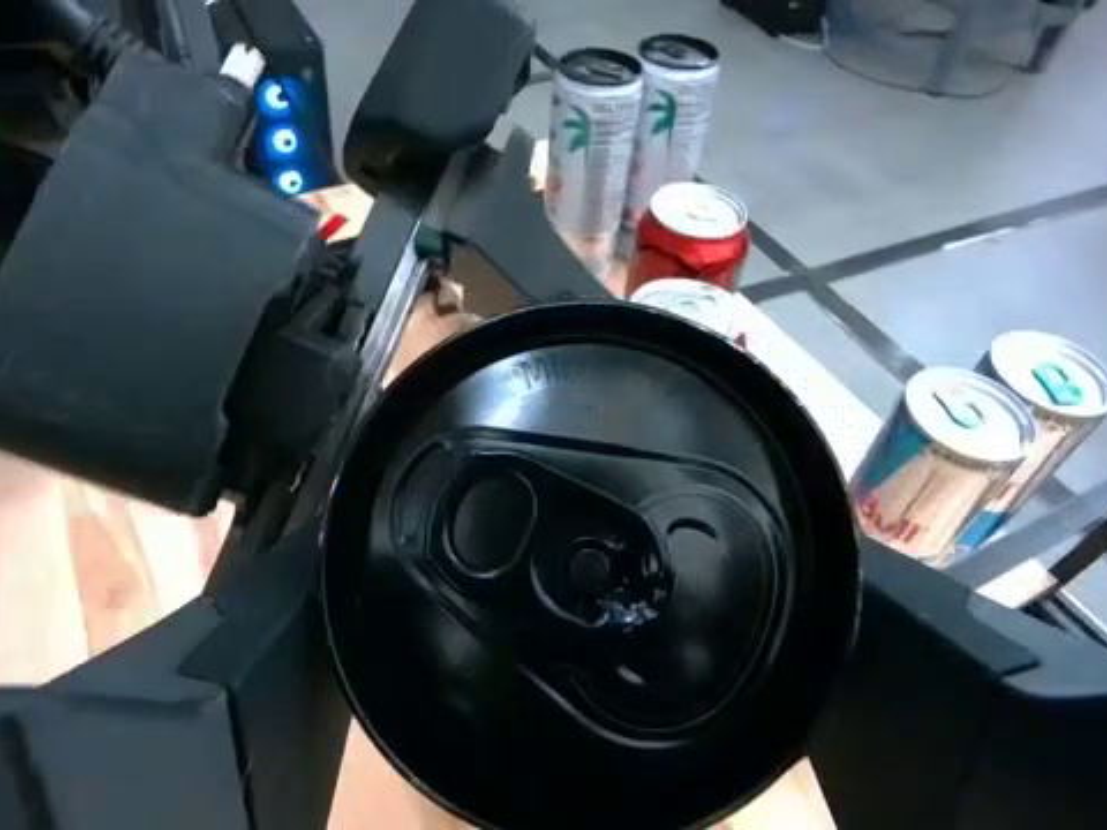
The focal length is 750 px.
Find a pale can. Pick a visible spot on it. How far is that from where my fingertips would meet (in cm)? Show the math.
Where the fingertips would meet: at (579, 534), depth: about 10.9 cm
Pale can: at (596, 79), depth: about 46.2 cm
Ahead = object depth - fingertip depth = 46.2 - 10.9 = 35.3 cm
Right of the fingertips: about 4.5 cm
Down from the fingertips: about -22.0 cm
Total distance = sqrt(ahead^2 + right^2 + down^2) = sqrt(35.3^2 + 4.5^2 + (-22.0)^2) = 41.8 cm
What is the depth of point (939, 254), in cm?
212.4
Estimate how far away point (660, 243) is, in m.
0.415
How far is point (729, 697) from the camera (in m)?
0.074
